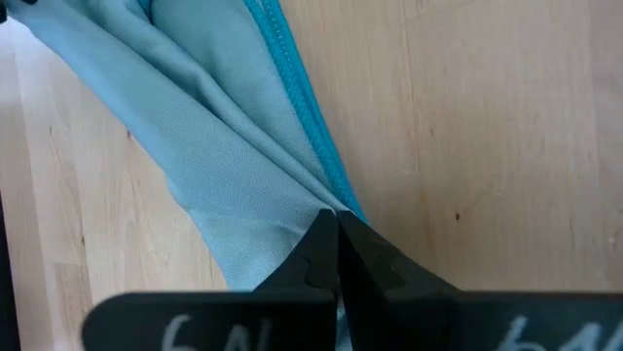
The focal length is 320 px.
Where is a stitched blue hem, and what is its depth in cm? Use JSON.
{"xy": [297, 93], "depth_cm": 11.8}
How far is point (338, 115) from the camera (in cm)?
11.3
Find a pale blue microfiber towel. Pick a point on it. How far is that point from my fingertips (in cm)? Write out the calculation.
Where the fingertips would meet: pixel (341, 230), depth: about 10.9 cm
Pale blue microfiber towel: pixel (189, 63), depth: about 13.1 cm
Ahead = object depth - fingertip depth = 13.1 - 10.9 = 2.2 cm
Right of the fingertips: about -6.1 cm
Down from the fingertips: about -6.5 cm
Total distance = sqrt(ahead^2 + right^2 + down^2) = sqrt(2.2^2 + (-6.1)^2 + (-6.5)^2) = 9.2 cm
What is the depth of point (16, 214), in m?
0.22
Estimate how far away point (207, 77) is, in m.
0.13
